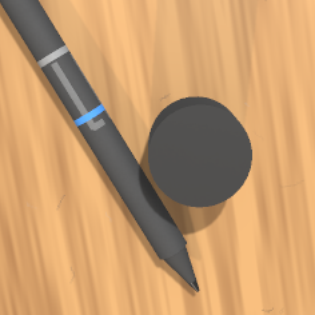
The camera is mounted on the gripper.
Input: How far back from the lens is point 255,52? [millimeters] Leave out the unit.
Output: 228
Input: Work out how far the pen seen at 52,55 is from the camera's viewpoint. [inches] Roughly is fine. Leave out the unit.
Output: 9
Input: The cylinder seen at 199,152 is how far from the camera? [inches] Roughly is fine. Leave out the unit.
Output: 8
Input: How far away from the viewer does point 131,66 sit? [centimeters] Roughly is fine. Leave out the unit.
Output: 23
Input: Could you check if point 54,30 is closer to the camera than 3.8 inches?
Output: no
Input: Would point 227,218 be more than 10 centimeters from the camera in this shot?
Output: yes
